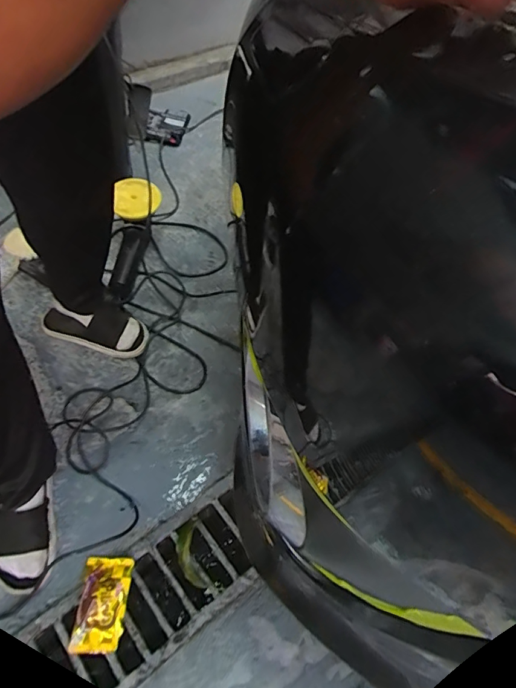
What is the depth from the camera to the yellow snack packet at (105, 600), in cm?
84.1
